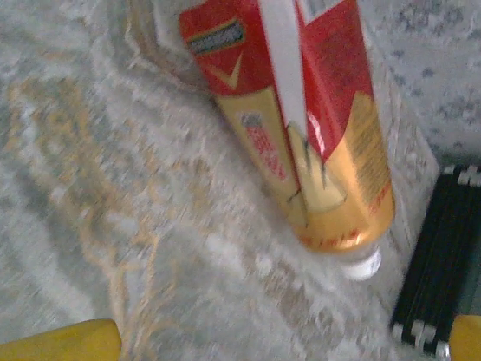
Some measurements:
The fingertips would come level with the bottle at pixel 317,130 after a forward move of 0.076 m.
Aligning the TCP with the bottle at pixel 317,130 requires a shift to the right.
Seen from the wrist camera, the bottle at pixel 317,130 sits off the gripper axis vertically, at 0.039 m up.
